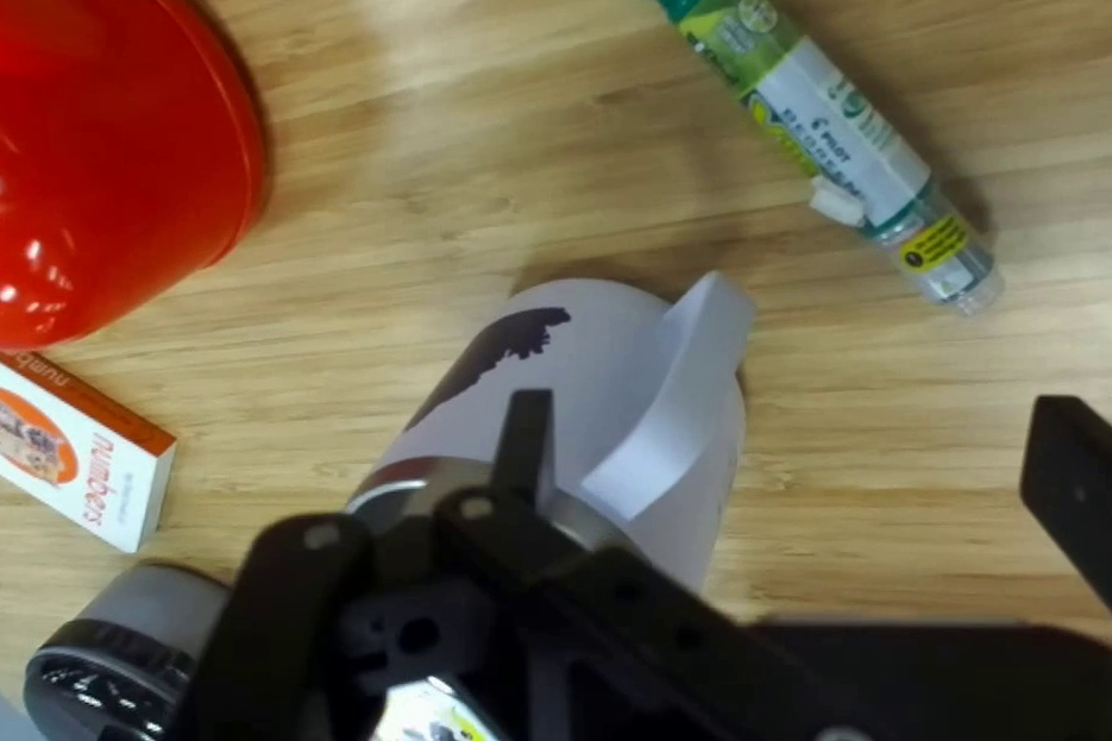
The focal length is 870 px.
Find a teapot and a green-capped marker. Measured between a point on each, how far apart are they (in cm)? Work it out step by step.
Teapot: at (69, 159), depth ~ 21.5 cm
Green-capped marker: at (878, 195), depth ~ 20.3 cm
Offset across the image ~ 19.6 cm
Depth offset = 21.5 - 20.3 = 1.2 cm
Total distance = sqrt(offset across the image**2 + depth offset**2) = sqrt(19.6**2 + 1.2**2) = 19.6 cm
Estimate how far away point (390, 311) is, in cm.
30.5
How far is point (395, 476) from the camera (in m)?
0.198
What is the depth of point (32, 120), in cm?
20.8
